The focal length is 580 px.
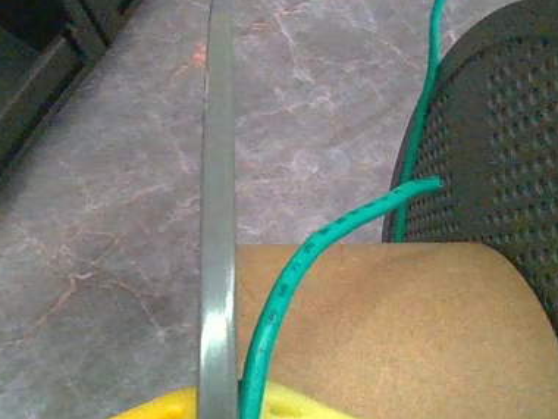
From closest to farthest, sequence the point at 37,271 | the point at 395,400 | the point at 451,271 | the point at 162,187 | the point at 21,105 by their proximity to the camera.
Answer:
1. the point at 395,400
2. the point at 451,271
3. the point at 21,105
4. the point at 37,271
5. the point at 162,187

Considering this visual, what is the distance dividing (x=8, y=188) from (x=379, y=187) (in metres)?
0.22

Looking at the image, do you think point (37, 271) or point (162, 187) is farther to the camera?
point (162, 187)

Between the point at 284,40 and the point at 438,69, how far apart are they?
0.690 ft

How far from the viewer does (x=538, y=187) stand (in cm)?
13.4

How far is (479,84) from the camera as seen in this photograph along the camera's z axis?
0.16m

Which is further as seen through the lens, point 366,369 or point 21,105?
point 21,105

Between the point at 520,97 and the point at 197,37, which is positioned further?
the point at 197,37

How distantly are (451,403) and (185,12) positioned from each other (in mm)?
296

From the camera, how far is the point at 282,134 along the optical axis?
356 millimetres

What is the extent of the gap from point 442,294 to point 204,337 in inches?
3.09

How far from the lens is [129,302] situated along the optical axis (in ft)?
0.97

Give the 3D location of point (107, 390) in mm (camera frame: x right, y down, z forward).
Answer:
(-85, 90, 282)

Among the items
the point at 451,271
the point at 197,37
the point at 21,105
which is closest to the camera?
the point at 451,271

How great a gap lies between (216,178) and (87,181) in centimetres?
24.8

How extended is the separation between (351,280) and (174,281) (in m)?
0.19

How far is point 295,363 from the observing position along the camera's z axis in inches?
4.55

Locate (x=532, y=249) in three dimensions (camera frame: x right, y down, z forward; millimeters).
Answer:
(57, 9, 135)

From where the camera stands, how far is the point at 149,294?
301 mm

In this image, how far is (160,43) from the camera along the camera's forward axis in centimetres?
33.6

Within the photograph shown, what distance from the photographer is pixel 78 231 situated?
0.961ft

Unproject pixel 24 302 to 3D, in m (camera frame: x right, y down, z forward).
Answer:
(-0.125, 0.046, 0.275)

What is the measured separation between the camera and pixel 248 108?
351 millimetres
